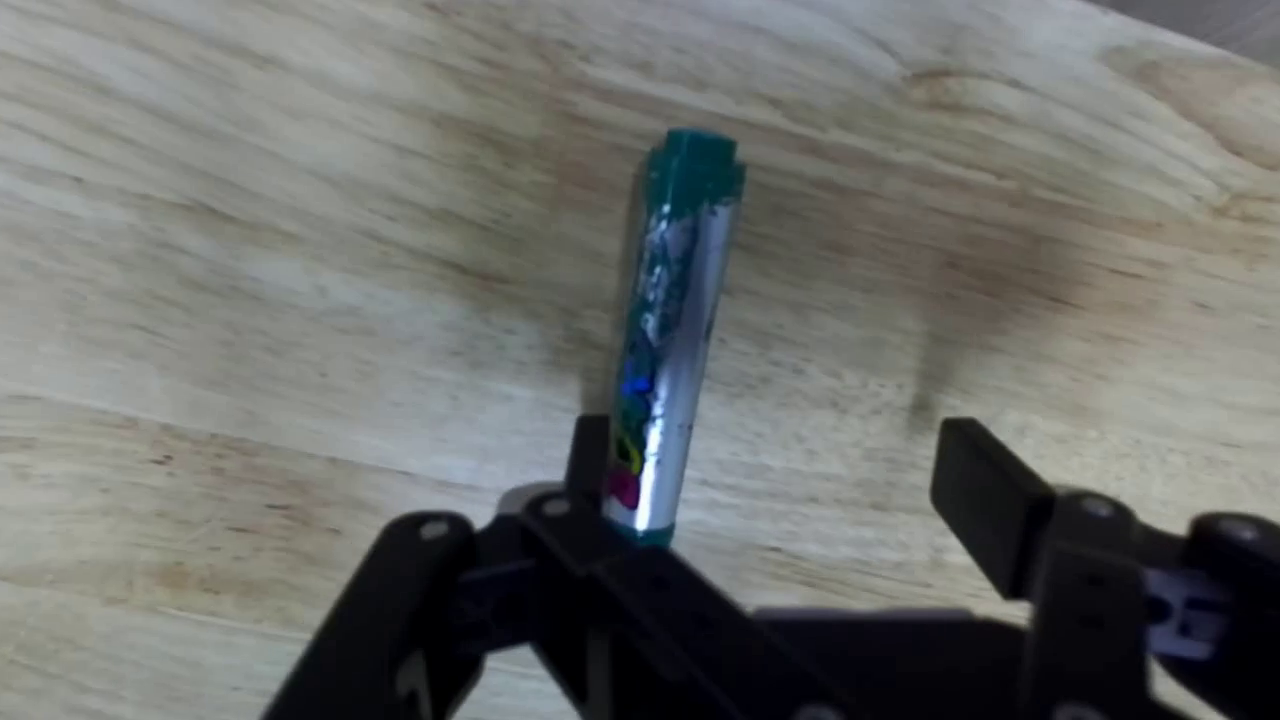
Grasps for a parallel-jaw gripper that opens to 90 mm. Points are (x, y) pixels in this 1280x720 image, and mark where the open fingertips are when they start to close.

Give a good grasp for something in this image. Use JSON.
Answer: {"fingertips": [[572, 317], [752, 342]]}

